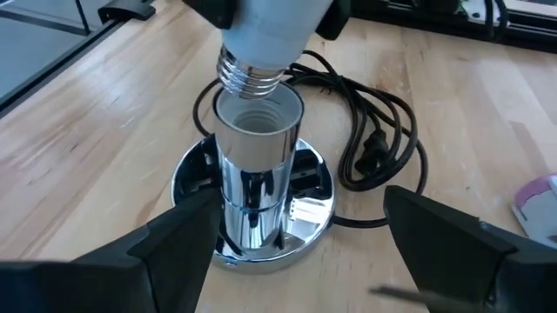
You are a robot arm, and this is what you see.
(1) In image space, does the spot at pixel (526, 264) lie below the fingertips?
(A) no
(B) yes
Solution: (B)
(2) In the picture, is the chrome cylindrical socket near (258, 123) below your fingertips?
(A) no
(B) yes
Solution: (A)
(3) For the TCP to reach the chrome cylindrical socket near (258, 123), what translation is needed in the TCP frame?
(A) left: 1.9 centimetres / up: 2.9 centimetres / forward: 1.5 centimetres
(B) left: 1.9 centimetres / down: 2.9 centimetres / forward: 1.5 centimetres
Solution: (A)
